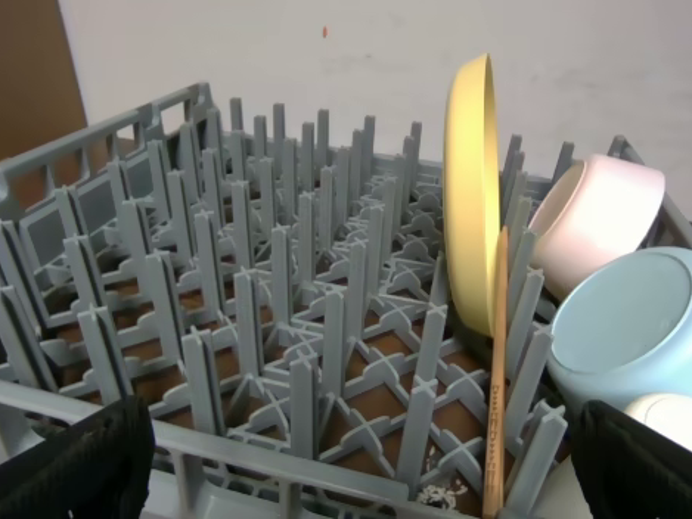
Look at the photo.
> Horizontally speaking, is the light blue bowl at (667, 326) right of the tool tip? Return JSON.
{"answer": true}
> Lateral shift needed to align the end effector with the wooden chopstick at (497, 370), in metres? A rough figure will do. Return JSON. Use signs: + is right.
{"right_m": 0.08}
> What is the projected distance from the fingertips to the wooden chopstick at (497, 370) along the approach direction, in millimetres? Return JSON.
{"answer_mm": 145}
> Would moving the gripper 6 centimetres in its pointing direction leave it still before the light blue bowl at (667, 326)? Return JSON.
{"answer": true}
